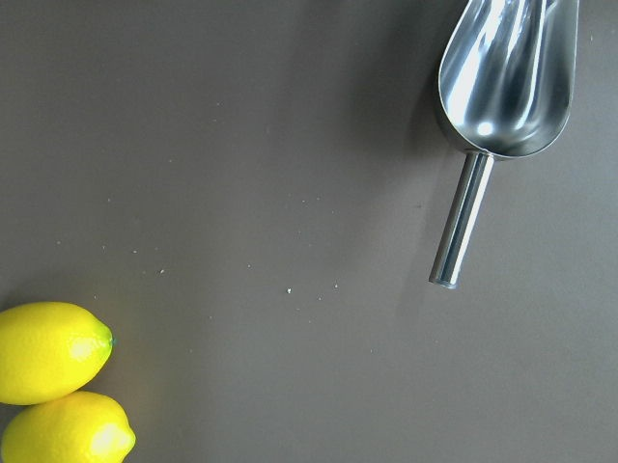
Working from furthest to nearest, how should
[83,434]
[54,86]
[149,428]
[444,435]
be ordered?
[444,435] → [149,428] → [54,86] → [83,434]

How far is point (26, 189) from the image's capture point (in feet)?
1.07

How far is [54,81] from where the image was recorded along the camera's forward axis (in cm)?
31.7

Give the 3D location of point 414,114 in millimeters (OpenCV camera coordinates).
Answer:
(80, -89, 342)

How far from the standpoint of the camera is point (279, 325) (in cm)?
35.6

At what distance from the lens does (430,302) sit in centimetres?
36.4

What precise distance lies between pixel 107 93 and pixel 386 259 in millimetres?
243

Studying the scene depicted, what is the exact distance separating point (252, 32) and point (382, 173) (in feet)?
0.46

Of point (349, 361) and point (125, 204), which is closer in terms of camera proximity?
point (125, 204)

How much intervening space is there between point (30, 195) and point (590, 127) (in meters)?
0.43

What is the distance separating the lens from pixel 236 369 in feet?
1.17

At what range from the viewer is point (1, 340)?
0.28 m

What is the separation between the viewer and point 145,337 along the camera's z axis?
348 millimetres

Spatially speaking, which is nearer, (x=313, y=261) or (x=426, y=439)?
(x=313, y=261)

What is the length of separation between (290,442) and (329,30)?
327 mm

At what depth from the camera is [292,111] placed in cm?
33.4

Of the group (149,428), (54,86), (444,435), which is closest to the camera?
(54,86)

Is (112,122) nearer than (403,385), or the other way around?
(112,122)

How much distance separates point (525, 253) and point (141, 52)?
33.4cm

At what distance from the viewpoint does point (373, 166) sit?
345 mm

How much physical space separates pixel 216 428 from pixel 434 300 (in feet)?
0.67

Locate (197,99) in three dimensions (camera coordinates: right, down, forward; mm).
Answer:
(-83, -96, 327)

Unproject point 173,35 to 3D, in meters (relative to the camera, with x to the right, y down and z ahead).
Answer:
(-0.098, -0.140, 0.319)
